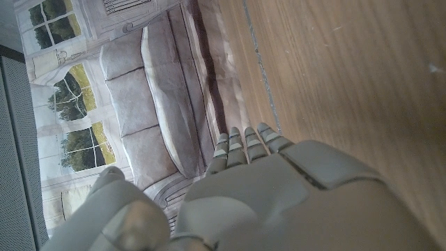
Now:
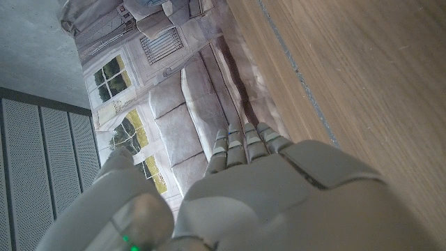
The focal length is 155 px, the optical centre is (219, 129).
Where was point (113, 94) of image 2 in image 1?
[56, 41]
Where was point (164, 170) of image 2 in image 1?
[112, 139]
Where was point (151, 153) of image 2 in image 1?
[99, 118]
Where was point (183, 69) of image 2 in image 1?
[146, 27]
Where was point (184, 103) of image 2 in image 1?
[142, 68]
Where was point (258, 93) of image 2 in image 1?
[227, 72]
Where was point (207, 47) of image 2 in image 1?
[177, 8]
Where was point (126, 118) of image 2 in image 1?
[70, 74]
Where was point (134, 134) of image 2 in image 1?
[80, 95]
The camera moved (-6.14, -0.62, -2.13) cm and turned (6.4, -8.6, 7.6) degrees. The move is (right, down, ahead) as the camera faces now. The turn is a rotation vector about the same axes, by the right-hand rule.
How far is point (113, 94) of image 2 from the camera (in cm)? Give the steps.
Same point in image 1: (56, 41)
Lens distortion: small, but non-square pixels can throw off triangulation
Depth ~ 77.6 cm
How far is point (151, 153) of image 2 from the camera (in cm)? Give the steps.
Same point in image 1: (99, 118)
Lens distortion: small
Corrected for the turn = (99, 118) rotated by (-6.4, 8.6, -7.6) degrees = (133, 149)
Shift in x = 133 - 151 = -18 px
Pixels from centre = 133 - 219 = -86 px
Depth = (focal length * move right - pixels from centre * move ahead) / shift = (155 * (-6.14) - (-86) * (-2.13)) / (-18) = (-951.7 - 183.18) / (-18) = -1134.88 / (-18) = 63.0 cm
